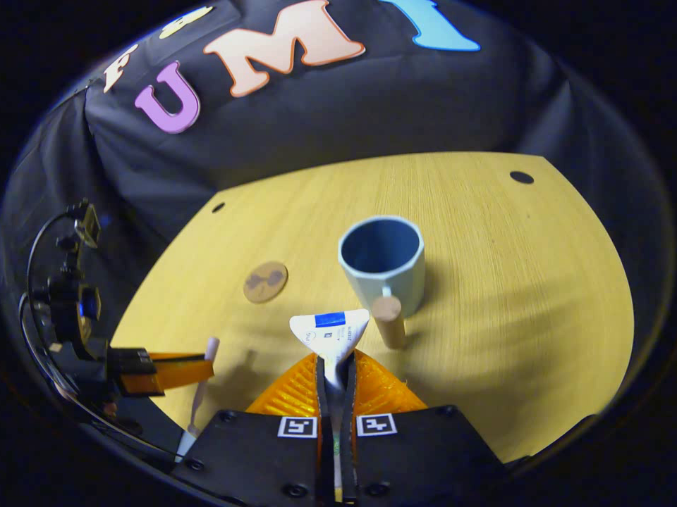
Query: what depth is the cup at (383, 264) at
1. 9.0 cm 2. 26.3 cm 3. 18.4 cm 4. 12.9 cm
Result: 2
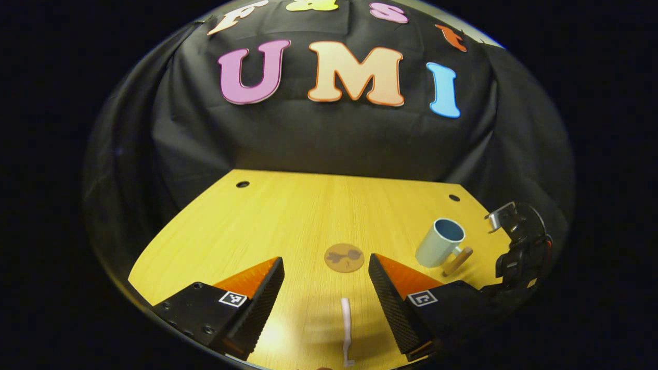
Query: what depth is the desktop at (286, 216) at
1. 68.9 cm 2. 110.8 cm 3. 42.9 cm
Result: 3
